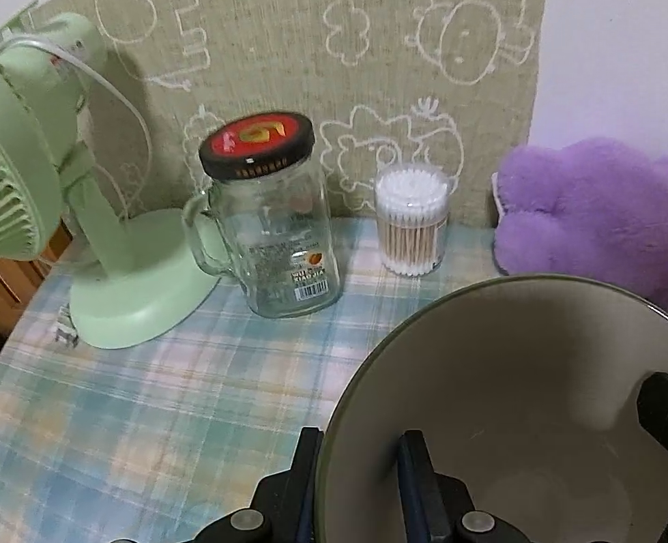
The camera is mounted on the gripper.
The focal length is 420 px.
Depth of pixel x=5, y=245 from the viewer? 8.4 in
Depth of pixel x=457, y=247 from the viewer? 14.1 in
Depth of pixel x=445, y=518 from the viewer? 2.8 in
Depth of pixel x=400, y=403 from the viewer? 4.4 in
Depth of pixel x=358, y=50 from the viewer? 11.7 in
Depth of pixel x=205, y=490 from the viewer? 9.1 in
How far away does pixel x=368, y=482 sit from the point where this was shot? 3.9 in
